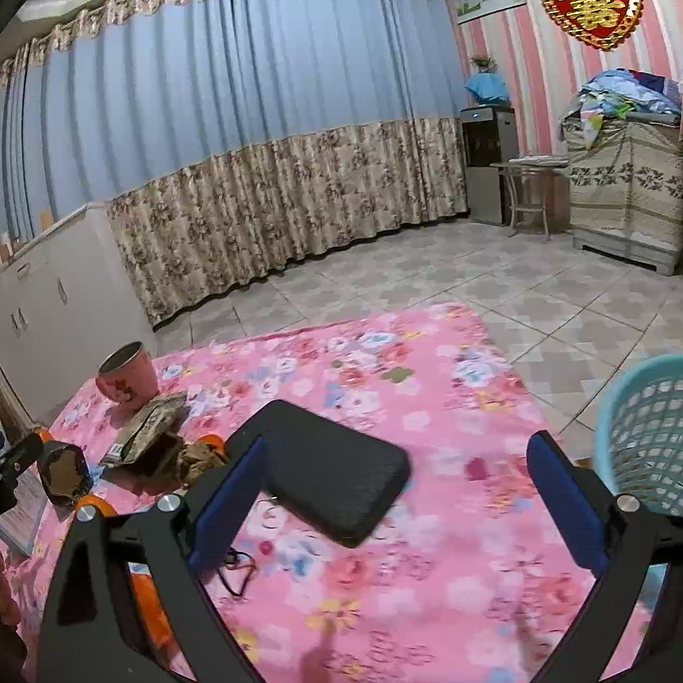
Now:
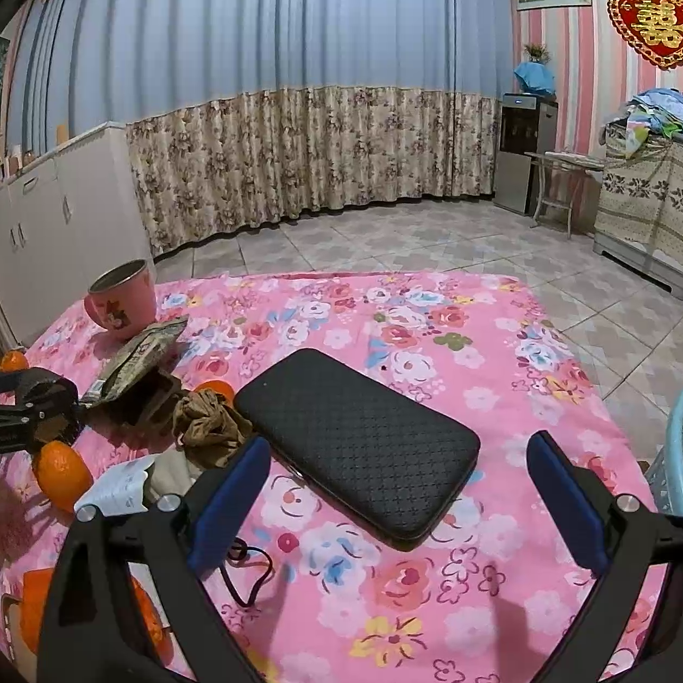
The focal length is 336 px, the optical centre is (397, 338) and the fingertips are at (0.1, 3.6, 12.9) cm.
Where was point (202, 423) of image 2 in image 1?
[197, 466]
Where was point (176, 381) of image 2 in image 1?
[180, 439]
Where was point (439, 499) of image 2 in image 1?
[374, 505]
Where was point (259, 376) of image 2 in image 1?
[241, 426]
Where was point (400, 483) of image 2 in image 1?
[346, 496]
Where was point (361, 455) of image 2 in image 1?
[317, 478]
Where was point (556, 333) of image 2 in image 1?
[495, 349]
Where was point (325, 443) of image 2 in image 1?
[290, 472]
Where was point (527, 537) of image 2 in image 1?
[451, 531]
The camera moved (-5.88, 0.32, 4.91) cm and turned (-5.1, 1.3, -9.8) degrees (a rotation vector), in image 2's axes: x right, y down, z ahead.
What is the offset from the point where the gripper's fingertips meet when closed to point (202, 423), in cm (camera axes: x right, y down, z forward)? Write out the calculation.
Match in image 1: (197, 466)
Lens distortion: too large to triangulate
Estimated depth: about 16.0 cm
Right of the camera: about -10.9 cm
Down from the camera: about 4.8 cm
From the fingertips = (right, down, depth) - fingertips = (-10.9, 4.8, 16.0) - (0.1, 3.6, 12.9) = (-11.0, 1.2, 3.1) cm
If I closed now, would that point be between the fingertips? no
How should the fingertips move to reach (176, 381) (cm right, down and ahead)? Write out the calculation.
Match in image 1: (180, 439)
Lens distortion: too large to triangulate
Estimated depth: about 22.1 cm
Right of the camera: about -17.3 cm
Down from the camera: about 3.4 cm
From the fingertips = (right, down, depth) - fingertips = (-17.3, 3.4, 22.1) - (0.1, 3.6, 12.9) = (-17.4, -0.2, 9.2) cm
If I closed now, would that point be between the fingertips? no
